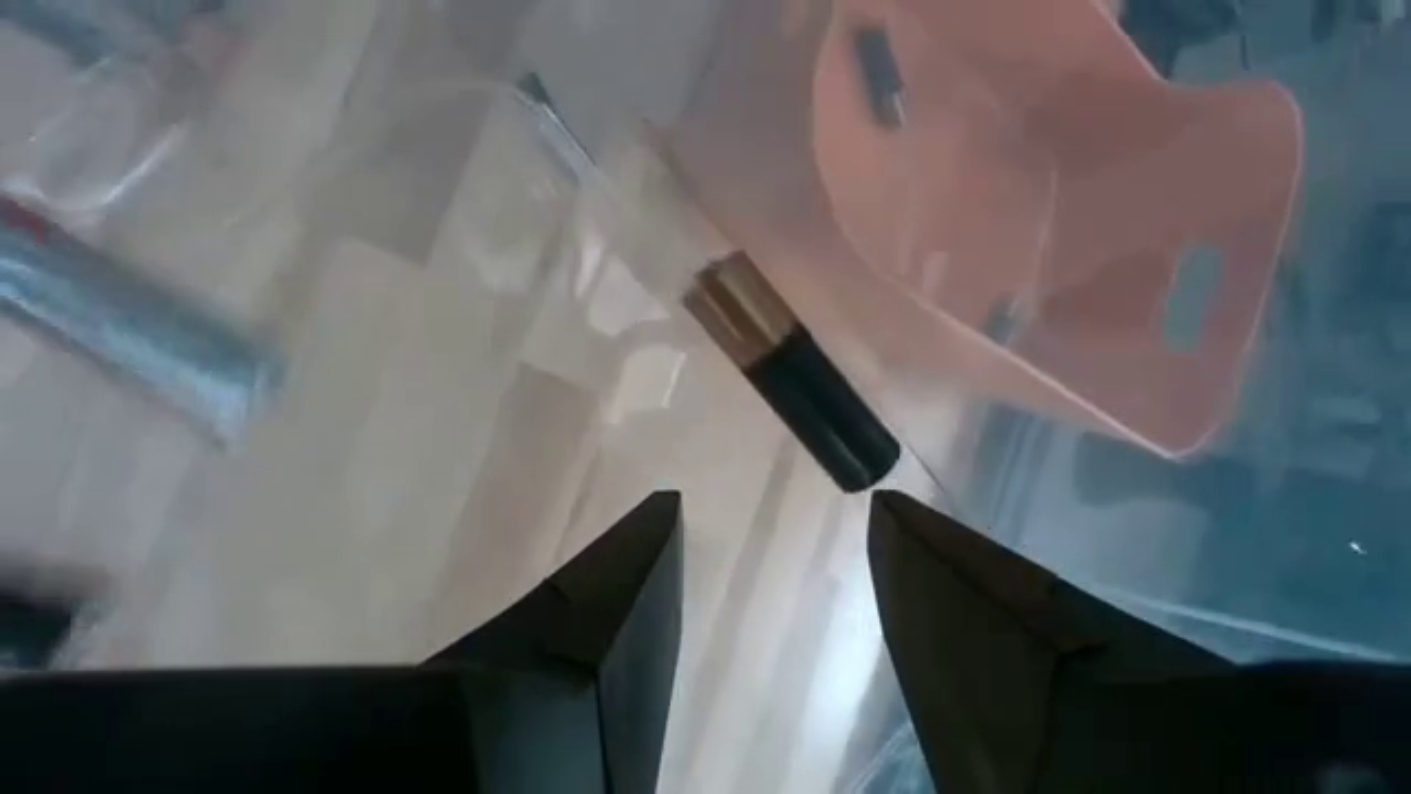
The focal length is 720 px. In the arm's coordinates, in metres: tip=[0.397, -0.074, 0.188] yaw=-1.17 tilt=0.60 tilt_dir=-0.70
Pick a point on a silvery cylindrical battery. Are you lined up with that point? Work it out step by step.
Silvery cylindrical battery: pixel (133, 309)
Where the gripper would land if lowered vertically: (485, 400)
Error right in the picture ≈ -0.106 m
Error up in the picture ≈ 0.033 m
Picture right, in the arm's axes = (cos(yaw), sin(yaw)) = (cos(-1.17), sin(-1.17)) = (0.390, -0.921)
Picture up, in the arm's axes = (-sin(yaw), cos(yaw)) = (0.921, 0.390)
Move = error right · picture right + error up · picture up = -0.106 · (0.390, -0.921) + 0.033 · (0.921, 0.390) = (-0.011, 0.110) m
New position = tip + move = (0.397, -0.074) + (-0.011, 0.110) = (0.386, 0.036) m
Length of the move = √((-0.011)² + 0.110²) = 0.111 m
Lined up (within 0.02 m)? 0.111 ≥ 0.02, so no
